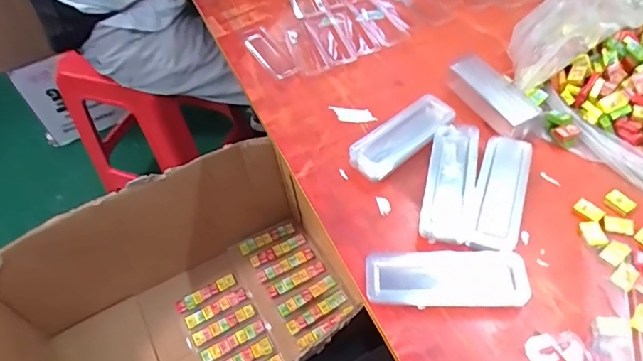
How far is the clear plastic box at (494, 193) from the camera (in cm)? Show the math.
Endpoints: (507, 137), (489, 249)
Actual size ≈ 11.8 cm
Size in the image = √((507 − 489)² + (249 − 137)²) = 113 px
Focal length ≈ 450 px
Distance from the camera = focal length × actual size / size in the image = 450 × 11.8 / 113 = 47.0 cm
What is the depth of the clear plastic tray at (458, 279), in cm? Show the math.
Endpoints: (365, 282), (528, 279)
Actual size ≈ 14.8 cm
Size in the image = √((528 − 365)² + (282 − 279)²) = 163 px
Distance from the camera = focal length × actual size / size in the image = 450 × 14.8 / 163 = 40.9 cm
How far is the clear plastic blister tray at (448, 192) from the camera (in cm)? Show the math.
Endpoints: (459, 125), (440, 241)
Actual size ≈ 12.5 cm
Size in the image = √((459 − 440)² + (241 − 125)²) = 118 px
Distance from the camera = focal length × actual size / size in the image = 450 × 12.5 / 118 = 47.7 cm
